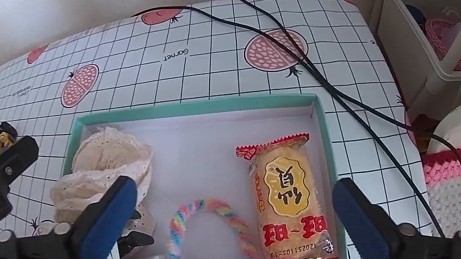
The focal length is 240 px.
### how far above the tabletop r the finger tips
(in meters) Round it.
Approximately 0.06 m

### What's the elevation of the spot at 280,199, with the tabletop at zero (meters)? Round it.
Approximately 0.03 m

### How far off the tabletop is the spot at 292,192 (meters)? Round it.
Approximately 0.03 m

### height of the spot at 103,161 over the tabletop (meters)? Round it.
Approximately 0.04 m

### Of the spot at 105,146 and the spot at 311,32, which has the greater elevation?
The spot at 105,146

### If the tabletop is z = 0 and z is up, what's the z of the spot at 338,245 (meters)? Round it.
Approximately 0.03 m

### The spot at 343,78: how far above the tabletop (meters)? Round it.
Approximately 0.00 m

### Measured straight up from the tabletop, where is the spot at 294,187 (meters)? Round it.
Approximately 0.03 m

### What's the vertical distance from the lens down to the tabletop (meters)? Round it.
Approximately 0.19 m

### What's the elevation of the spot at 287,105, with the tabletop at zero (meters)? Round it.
Approximately 0.02 m

